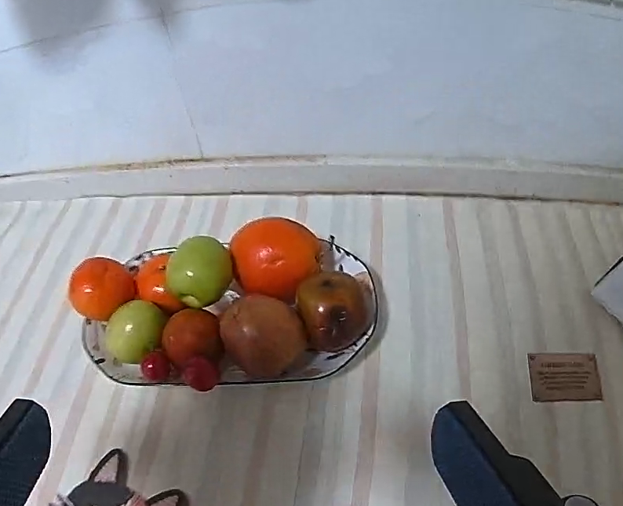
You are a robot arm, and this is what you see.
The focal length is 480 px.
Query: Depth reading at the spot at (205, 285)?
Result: 39.1cm
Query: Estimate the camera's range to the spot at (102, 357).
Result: 40.6cm
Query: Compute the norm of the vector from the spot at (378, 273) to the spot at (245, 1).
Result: 29.3cm
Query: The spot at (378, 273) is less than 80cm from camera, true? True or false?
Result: true
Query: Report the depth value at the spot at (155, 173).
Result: 56.4cm
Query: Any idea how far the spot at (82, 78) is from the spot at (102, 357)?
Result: 30.9cm
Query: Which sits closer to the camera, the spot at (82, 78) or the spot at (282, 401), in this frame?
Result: the spot at (282, 401)
